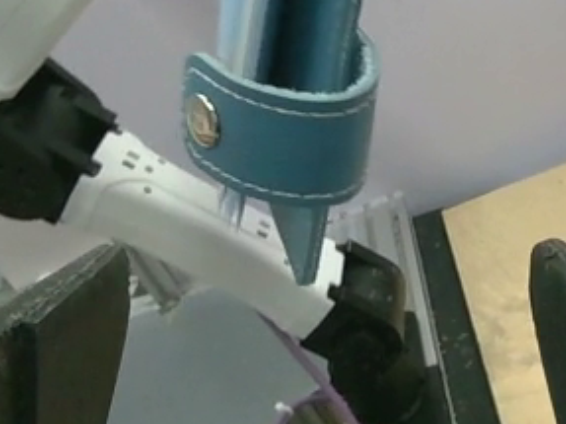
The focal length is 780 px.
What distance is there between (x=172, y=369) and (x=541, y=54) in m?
0.505

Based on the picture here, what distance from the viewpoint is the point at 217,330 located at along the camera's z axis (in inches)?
33.57

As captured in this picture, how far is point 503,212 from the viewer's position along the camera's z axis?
79.1 centimetres

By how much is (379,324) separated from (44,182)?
25.1 centimetres

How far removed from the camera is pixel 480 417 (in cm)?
61.5

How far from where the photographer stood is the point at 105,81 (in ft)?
2.684

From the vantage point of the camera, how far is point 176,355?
2.797ft

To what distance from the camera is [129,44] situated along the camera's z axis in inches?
31.12

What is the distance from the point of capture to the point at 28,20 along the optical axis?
44.5cm

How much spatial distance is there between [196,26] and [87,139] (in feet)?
0.920

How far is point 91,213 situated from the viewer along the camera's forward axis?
1.728 ft

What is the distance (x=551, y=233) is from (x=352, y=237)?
0.742 feet

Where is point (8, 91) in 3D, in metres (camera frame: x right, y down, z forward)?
(-0.166, -0.074, 0.477)

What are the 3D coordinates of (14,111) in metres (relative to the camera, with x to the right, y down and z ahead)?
(-0.168, -0.064, 0.495)

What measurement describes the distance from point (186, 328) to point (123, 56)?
306 millimetres

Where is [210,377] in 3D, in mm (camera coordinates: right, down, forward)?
(-72, 166, 795)

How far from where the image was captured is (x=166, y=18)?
77.0cm
